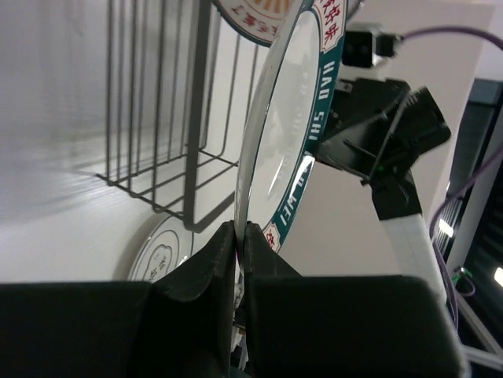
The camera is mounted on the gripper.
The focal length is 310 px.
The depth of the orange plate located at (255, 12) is 37.0 cm.
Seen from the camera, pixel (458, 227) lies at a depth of 344.6 cm.
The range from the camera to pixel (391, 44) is 32.7 cm.
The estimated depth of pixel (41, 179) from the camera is 23.0 cm.
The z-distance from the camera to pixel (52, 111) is 22.5 cm.
